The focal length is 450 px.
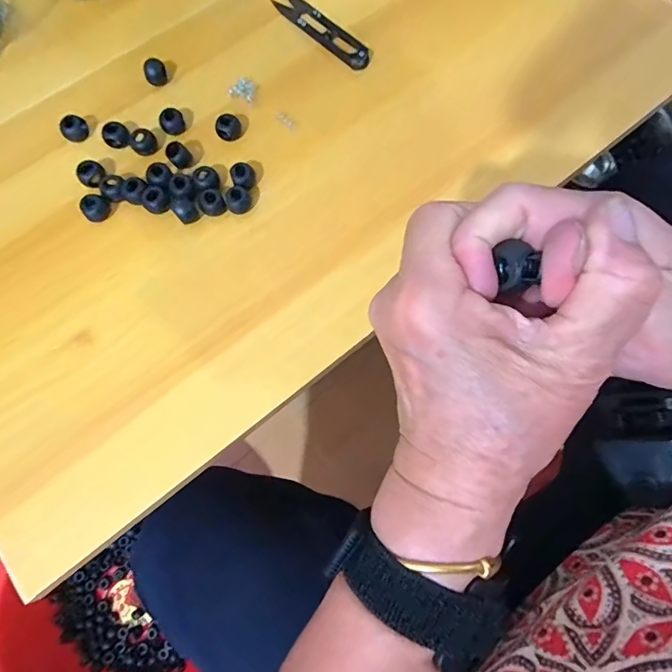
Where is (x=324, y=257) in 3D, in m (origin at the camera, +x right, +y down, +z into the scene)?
(-0.008, -0.052, 0.295)

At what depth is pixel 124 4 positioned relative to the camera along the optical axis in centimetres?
35.9

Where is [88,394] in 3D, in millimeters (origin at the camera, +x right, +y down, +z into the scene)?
(-149, 35, 270)

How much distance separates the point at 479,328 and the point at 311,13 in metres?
0.33

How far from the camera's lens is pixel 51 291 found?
0.29m

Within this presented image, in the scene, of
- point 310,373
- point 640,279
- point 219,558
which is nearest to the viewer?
point 640,279

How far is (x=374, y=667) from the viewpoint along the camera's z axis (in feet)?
0.49

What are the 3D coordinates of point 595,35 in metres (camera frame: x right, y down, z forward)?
(0.197, -0.228, 0.340)

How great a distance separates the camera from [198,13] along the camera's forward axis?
35.5 centimetres

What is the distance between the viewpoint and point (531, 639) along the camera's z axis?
15.4cm

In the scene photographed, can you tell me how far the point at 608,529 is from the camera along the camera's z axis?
210mm

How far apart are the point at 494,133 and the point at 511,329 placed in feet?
0.75

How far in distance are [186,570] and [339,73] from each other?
1.244 feet

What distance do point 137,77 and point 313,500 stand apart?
364 mm

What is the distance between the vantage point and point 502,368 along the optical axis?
0.14 meters

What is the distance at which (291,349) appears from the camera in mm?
277

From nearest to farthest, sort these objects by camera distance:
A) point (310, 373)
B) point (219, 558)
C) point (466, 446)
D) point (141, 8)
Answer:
point (466, 446), point (310, 373), point (219, 558), point (141, 8)

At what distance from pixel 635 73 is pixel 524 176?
0.12 metres

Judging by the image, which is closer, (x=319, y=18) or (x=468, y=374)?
(x=468, y=374)

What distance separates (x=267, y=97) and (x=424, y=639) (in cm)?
33.4

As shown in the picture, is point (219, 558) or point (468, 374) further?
point (219, 558)

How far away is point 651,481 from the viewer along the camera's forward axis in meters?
0.18

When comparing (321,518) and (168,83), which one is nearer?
(168,83)
